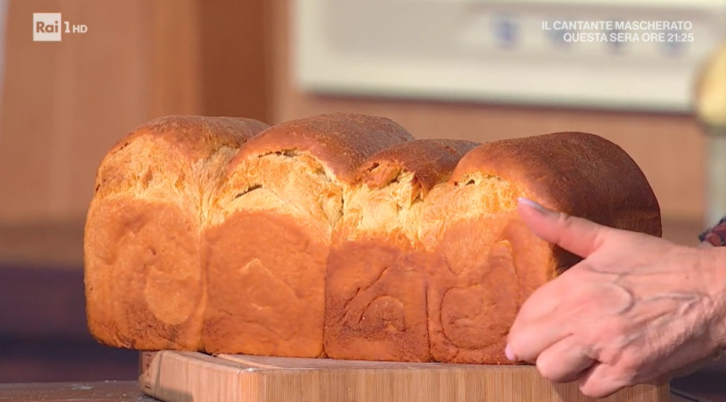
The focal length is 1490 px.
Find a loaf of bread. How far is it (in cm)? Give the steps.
Pixel: (337, 235)
Endpoints: (85, 253), (656, 217)
Size in the image = √((656 - 85)² + (253 - 217)²) = 572 px
Real size ≈ 30.0 cm
Depth = focal length · real size / size in the image = 1490 · 30.0 / 572 = 78.1 cm
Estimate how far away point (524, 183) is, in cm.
72.0
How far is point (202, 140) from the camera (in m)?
0.825
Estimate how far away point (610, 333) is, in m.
0.646
